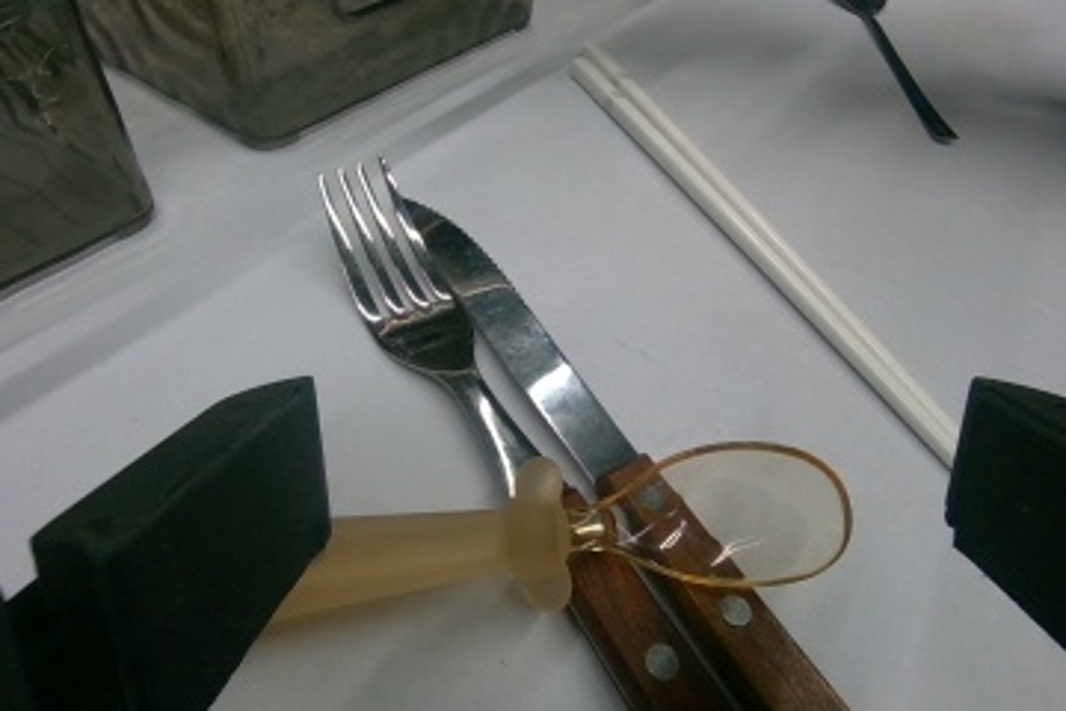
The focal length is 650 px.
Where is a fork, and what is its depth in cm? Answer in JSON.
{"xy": [413, 318], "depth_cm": 16.1}
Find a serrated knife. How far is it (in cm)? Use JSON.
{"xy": [771, 676], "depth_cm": 10.9}
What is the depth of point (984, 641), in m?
0.132
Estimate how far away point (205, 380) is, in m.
0.145
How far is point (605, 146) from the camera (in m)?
0.234
